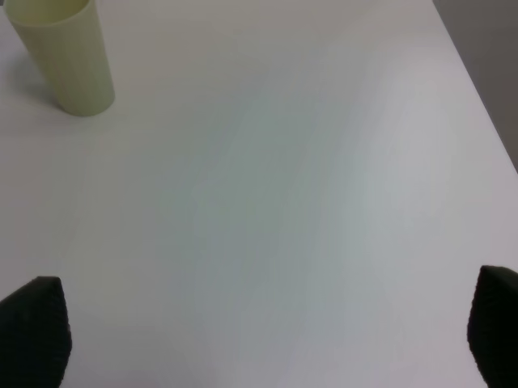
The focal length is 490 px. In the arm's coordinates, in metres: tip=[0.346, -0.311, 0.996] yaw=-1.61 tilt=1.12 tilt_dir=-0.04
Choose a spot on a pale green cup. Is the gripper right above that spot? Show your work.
Pale green cup: pixel (65, 56)
Going straight down, the gripper lands: below the picture
Offset right in the picture ~ -0.133 m
Offset up in the picture ~ 0.257 m
Picture right, in the arm's axes = (cos(yaw), sin(yaw)) = (cos(-1.61), sin(-1.61)) = (-0.039, -0.999)
Picture up, in the arm's axes = (-sin(yaw), cos(yaw)) = (0.999, -0.039)
Move = offset right * picture right + offset up * picture up = -0.133 * (-0.039, -0.999) + 0.257 * (0.999, -0.039) = (0.262, 0.123) m
Goal = tip + move = (0.346, -0.311) + (0.262, 0.123) = (0.608, -0.188) m
Distance to move = sqrt(0.262**2 + 0.123**2) = 0.289 m
Lined up (within 0.02 m)? 0.289 >= 0.02, so no
